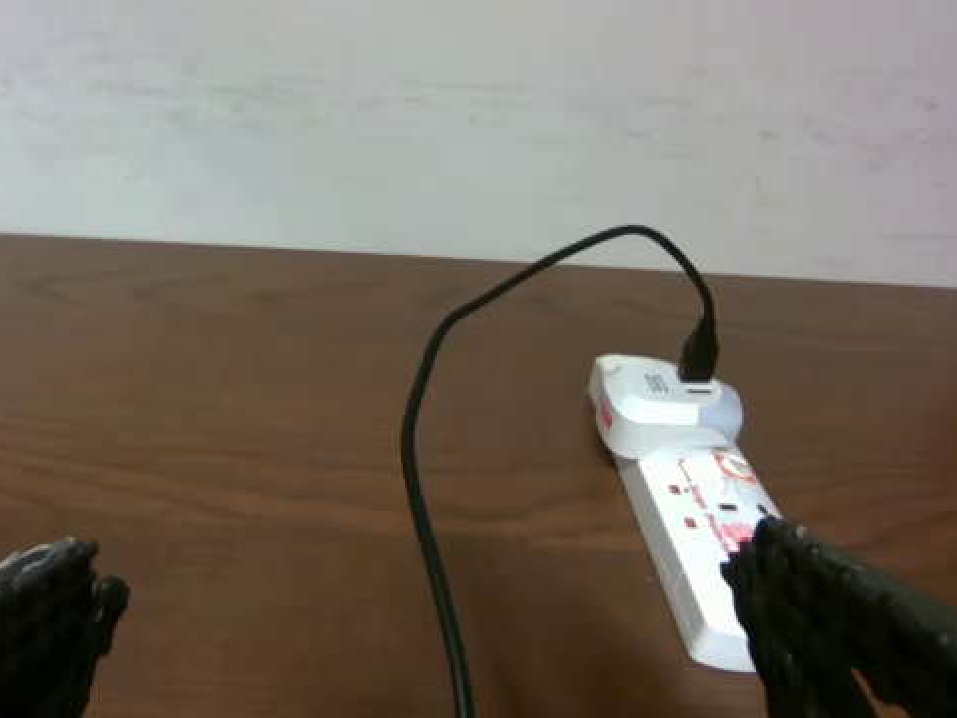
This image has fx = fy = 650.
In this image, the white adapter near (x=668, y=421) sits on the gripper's right.
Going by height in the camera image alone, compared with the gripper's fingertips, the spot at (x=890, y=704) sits lower.
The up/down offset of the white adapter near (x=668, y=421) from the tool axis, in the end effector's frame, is 10.6 cm down.
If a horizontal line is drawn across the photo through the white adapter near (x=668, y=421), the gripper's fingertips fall below it.
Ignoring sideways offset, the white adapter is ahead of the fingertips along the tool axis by 23.2 cm.
